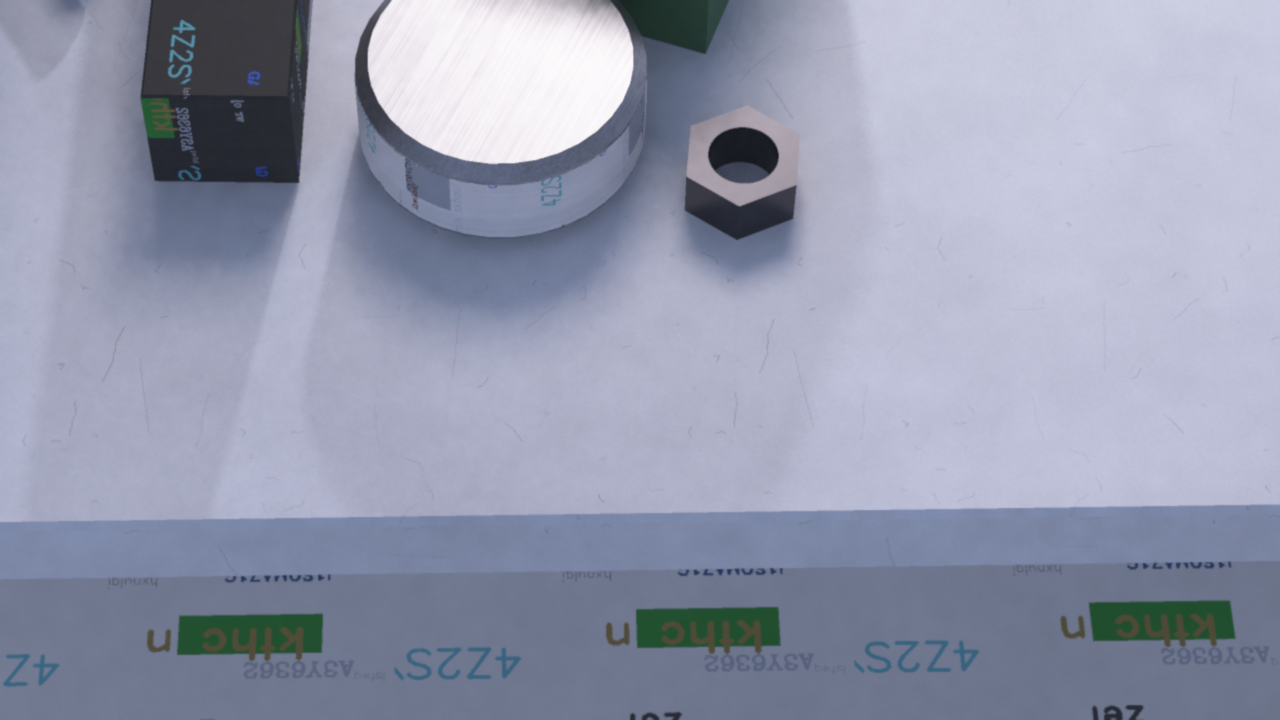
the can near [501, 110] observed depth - 939 mm.
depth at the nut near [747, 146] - 967 mm.
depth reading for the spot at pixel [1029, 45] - 1001 mm.
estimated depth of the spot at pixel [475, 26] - 956 mm.
